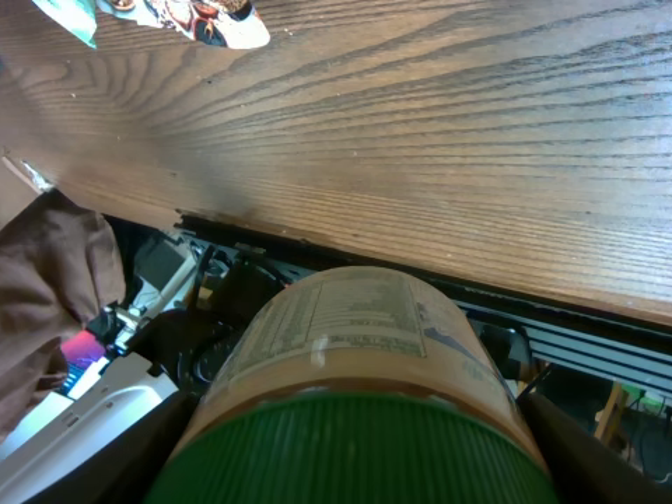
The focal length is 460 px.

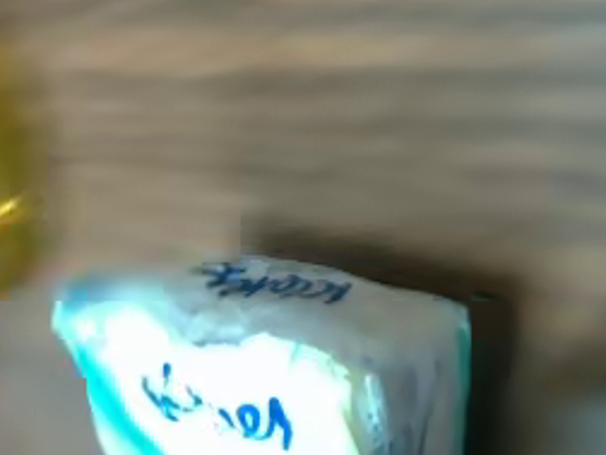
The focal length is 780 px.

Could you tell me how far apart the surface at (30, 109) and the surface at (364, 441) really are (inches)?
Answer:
3.8 in.
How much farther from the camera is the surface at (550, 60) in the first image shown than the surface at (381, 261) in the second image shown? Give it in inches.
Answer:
2.0 in.
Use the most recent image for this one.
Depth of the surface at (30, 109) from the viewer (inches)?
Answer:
5.9 in.
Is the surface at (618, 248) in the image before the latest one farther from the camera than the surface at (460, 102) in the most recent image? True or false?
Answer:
True.
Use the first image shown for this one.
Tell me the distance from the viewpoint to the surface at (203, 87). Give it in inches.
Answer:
12.3 in.
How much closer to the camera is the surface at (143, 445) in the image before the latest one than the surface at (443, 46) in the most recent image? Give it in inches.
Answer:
1.0 in.
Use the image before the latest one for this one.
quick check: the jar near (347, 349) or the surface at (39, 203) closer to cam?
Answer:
The jar near (347, 349).
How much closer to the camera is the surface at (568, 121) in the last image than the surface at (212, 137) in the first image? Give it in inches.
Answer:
10.8 in.
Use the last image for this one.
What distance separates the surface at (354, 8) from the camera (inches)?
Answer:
4.1 in.
